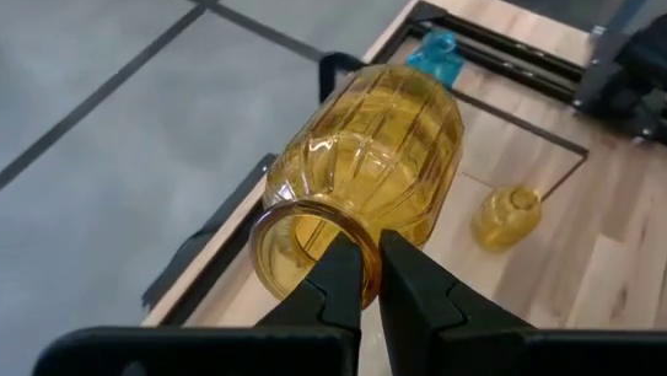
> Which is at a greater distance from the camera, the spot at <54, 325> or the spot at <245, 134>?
spot at <245, 134>
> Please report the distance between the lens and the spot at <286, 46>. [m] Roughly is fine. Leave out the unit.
1.9
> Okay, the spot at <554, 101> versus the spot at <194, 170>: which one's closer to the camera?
spot at <554, 101>
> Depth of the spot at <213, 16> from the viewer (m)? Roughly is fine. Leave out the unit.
2.0
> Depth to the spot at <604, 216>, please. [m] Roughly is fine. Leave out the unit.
0.6
